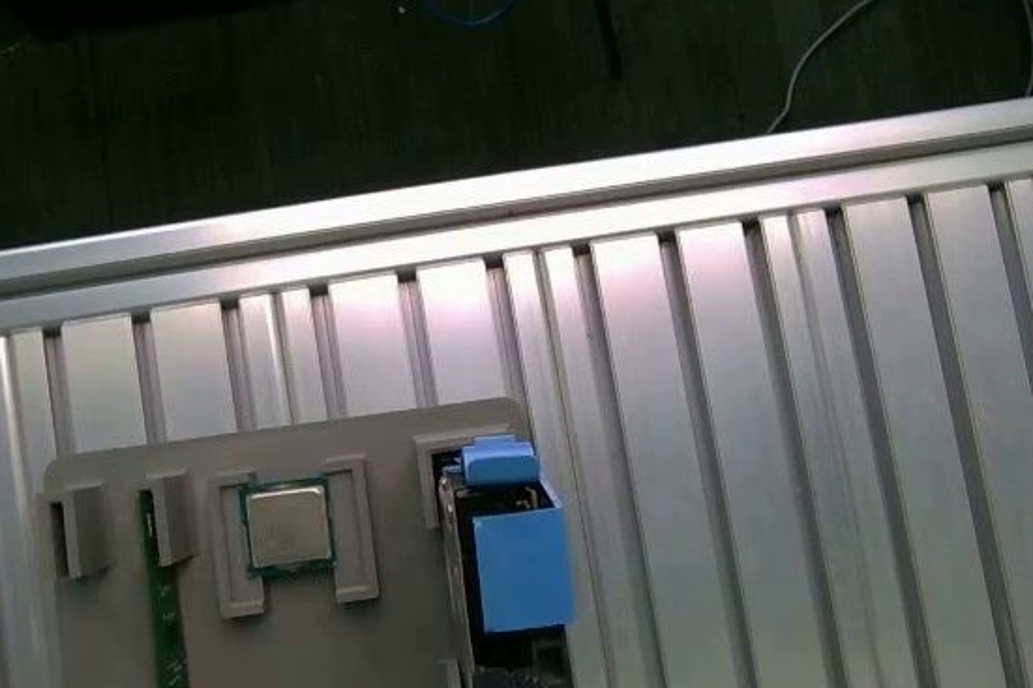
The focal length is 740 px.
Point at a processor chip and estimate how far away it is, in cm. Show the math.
Position in the image: (287, 522)
Edge pixels: (282, 482), (292, 570)
Span in pixels = sqrt((292 - 282)^2 + (570 - 482)^2) = 89 px
Actual span: about 3.5 cm
Depth = focal length * actual span / span in pixels = 740 * 3.5 / 89 = 29.1 cm
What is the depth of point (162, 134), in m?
1.15
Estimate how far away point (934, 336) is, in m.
0.33
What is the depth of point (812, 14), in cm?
120.3
